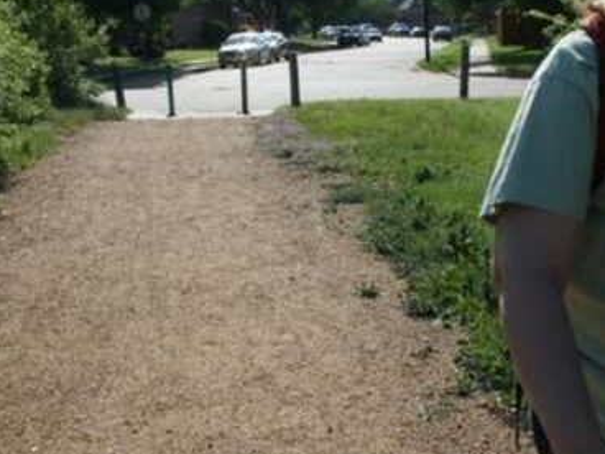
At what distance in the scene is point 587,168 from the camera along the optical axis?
2047 millimetres

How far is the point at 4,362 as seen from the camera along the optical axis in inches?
249

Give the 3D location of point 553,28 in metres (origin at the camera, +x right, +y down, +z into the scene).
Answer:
(2.89, -2.28, 14.43)

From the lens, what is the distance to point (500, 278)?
208cm

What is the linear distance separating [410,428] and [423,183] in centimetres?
609

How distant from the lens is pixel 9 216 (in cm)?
1102

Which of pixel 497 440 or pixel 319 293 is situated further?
pixel 319 293

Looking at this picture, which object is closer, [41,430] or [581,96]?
[581,96]

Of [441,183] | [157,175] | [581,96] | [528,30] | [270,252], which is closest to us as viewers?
[581,96]

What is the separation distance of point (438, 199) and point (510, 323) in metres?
7.98

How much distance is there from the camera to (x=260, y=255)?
8840mm

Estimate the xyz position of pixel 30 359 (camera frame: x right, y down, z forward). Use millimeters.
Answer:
(-1383, 672, 6360)

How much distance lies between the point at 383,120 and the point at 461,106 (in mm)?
2834

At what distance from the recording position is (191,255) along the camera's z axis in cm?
892

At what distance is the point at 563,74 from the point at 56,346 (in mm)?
4906

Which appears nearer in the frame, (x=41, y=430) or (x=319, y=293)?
(x=41, y=430)

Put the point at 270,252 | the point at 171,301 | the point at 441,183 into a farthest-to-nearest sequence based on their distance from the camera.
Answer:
the point at 441,183 > the point at 270,252 > the point at 171,301

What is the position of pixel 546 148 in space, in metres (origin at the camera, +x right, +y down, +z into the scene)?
(0.40, -0.13, 2.03)

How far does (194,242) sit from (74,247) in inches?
35.5

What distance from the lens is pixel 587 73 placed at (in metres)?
2.08

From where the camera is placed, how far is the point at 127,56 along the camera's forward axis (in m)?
59.9

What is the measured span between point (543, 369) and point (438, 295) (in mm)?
5128

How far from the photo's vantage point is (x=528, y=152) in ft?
6.73
